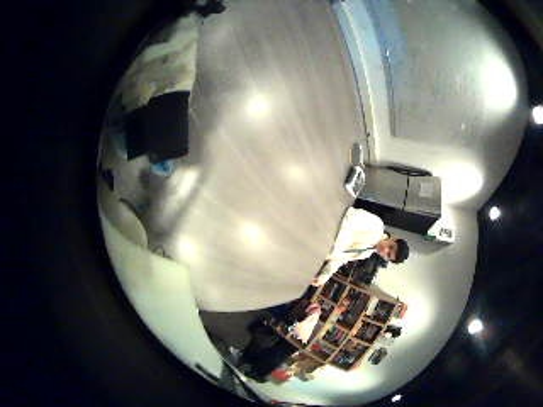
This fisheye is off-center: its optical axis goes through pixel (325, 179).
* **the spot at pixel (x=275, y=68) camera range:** 25.8 cm
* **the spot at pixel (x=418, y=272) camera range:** 145.6 cm
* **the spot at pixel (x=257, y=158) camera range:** 28.3 cm
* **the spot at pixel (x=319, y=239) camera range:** 59.2 cm
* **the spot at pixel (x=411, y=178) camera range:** 185.5 cm
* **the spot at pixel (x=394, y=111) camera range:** 146.2 cm
